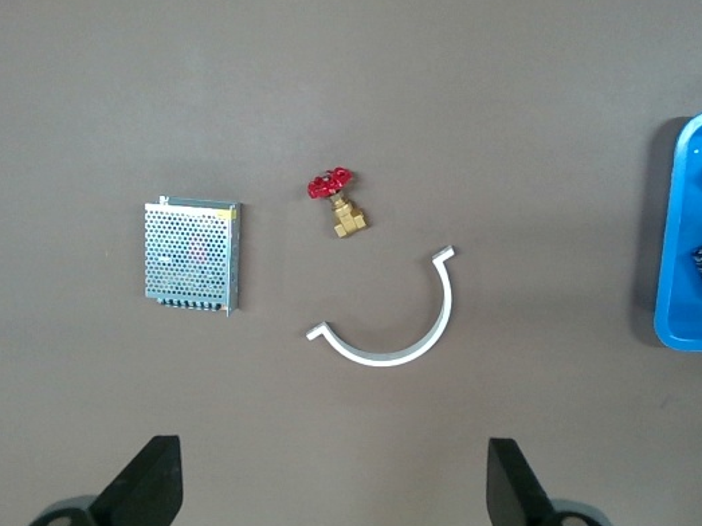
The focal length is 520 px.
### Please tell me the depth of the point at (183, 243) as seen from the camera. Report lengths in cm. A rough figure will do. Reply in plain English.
The point at (183, 243) is at a depth of 60 centimetres.

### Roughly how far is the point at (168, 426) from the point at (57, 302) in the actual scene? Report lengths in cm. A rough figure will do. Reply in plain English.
The point at (168, 426) and the point at (57, 302) are 21 centimetres apart.

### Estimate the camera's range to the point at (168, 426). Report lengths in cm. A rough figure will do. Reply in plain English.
In this image, the depth of the point at (168, 426) is roughly 68 centimetres.

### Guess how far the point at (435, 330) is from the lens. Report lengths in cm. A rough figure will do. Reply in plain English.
The point at (435, 330) has a depth from the camera of 60 centimetres.

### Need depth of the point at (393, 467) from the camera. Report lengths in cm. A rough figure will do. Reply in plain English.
The camera is separated from the point at (393, 467) by 66 centimetres.

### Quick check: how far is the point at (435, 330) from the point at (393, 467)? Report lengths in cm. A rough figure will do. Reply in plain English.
In the real scene, the point at (435, 330) and the point at (393, 467) are separated by 20 centimetres, point to point.

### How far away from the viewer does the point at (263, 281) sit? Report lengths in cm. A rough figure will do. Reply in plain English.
The image puts the point at (263, 281) at a depth of 63 centimetres.

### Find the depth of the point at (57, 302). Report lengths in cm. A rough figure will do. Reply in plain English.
Judging by eye, the point at (57, 302) is 66 centimetres from the camera.

